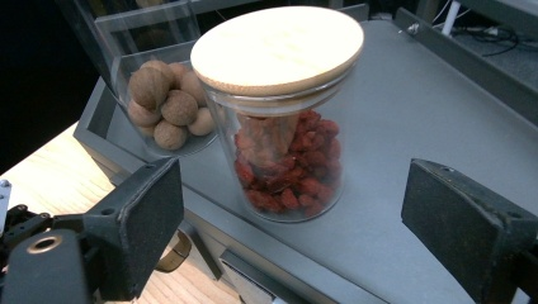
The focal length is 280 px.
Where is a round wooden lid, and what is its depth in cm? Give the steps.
Position in the image: (279, 50)
Edges: (191, 63), (362, 39)
Size in the image = √((362 − 191)² + (63 − 39)²) = 173 px
Actual size ≈ 6.3 cm
Depth = focal length × actual size / size in the image = 280 × 6.3 / 173 = 10.2 cm
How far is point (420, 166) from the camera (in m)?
0.08
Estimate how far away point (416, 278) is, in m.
0.12
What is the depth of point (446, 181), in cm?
7.2
